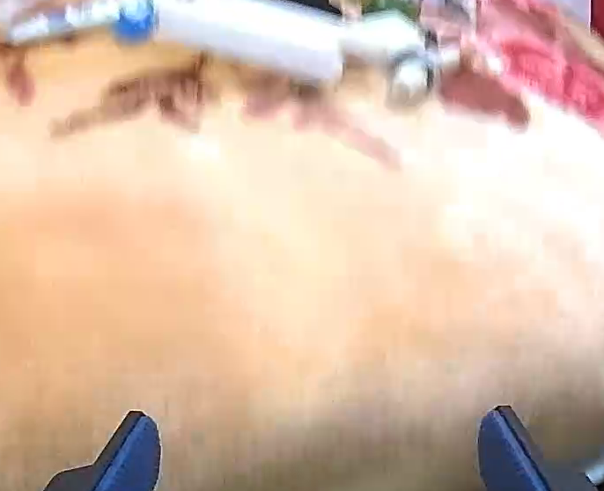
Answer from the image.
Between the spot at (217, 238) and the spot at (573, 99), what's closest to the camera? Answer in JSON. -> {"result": "spot at (217, 238)"}
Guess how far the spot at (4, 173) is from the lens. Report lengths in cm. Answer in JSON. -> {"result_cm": 19.1}
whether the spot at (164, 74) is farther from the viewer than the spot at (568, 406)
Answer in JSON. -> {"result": true}
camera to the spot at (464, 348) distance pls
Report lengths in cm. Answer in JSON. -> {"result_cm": 18.7}
